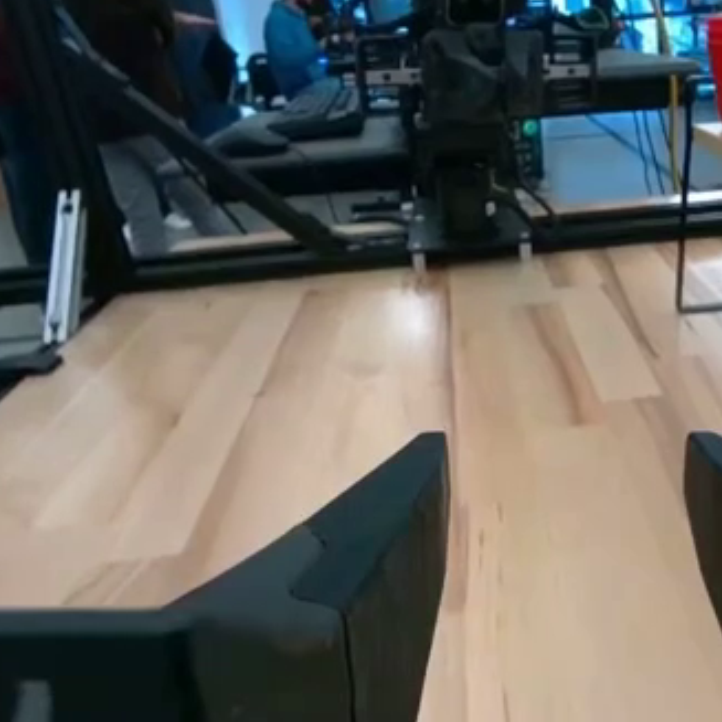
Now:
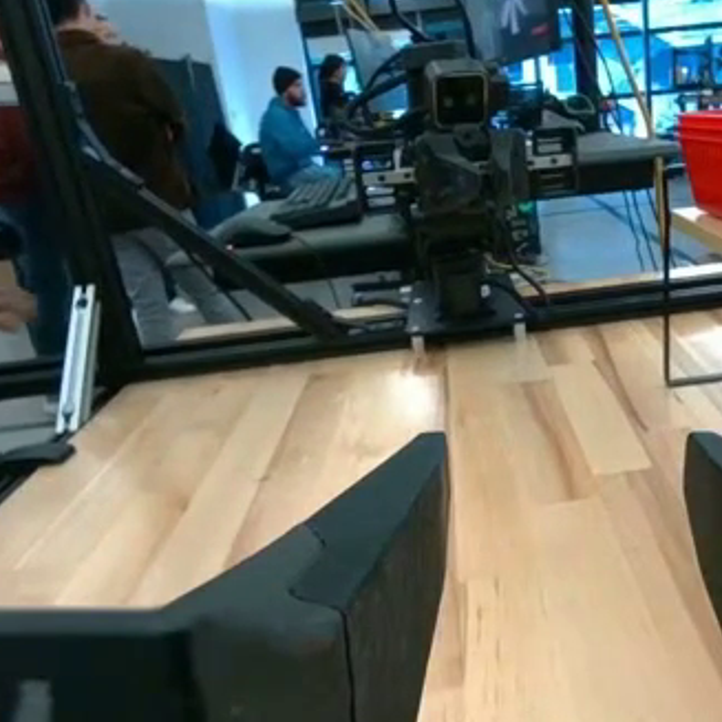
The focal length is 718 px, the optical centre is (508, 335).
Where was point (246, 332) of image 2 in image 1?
[241, 245]
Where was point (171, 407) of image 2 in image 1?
[163, 319]
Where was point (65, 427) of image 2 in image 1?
[52, 337]
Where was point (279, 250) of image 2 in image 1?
[276, 161]
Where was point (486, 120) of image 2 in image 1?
[502, 21]
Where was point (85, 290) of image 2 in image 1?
[70, 195]
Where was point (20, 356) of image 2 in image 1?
[8, 264]
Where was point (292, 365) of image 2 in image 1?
[289, 280]
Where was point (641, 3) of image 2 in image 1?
out of view
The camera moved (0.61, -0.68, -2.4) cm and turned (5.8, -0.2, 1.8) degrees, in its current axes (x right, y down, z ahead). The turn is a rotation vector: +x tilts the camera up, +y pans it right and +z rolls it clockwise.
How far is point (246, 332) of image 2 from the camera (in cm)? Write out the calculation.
In image 1: (241, 245)
Lens distortion: small
Corrected for the turn = (241, 245) rotated by (-5.8, 0.2, -1.8) degrees = (244, 327)
Shift in y = 327 − 332 = -5 px, too small to triangulate
Depth ≈ 80.1 cm
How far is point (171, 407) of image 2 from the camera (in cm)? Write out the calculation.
In image 1: (163, 319)
Lens distortion: small
Corrected for the turn = (163, 319) rotated by (-5.8, 0.2, -1.8) degrees = (166, 403)
Shift in x = 166 − 171 = -5 px, too small to triangulate
Depth ≈ 66.1 cm
